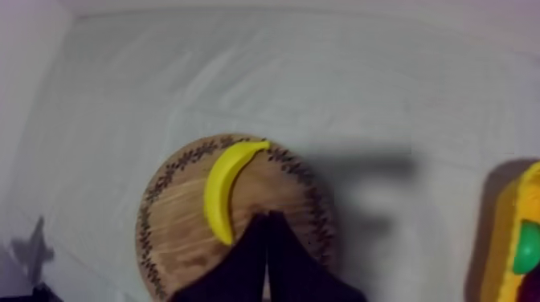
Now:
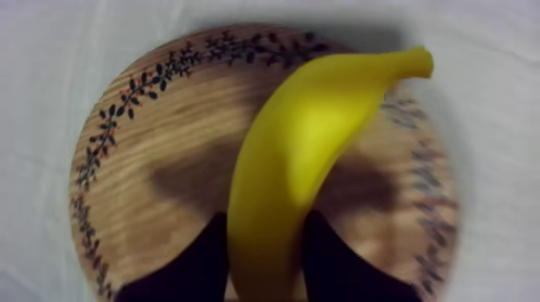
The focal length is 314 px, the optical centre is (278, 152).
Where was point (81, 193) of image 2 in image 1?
[147, 205]
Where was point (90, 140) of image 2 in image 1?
[159, 178]
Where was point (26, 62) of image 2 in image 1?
[125, 131]
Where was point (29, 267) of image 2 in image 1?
[96, 250]
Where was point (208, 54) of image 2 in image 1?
[221, 144]
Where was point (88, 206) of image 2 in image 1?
[149, 213]
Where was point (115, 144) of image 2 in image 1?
[171, 182]
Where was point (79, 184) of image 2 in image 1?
[147, 200]
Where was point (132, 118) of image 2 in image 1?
[182, 170]
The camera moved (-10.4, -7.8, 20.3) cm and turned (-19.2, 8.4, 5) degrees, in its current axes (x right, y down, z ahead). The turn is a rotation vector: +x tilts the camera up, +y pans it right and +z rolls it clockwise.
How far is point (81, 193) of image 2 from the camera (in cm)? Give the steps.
Same point in image 1: (147, 205)
Lens distortion: too large to triangulate
Depth: about 21.8 cm
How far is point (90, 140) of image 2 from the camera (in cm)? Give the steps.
Same point in image 1: (159, 178)
Lens distortion: too large to triangulate
Depth: about 21.0 cm
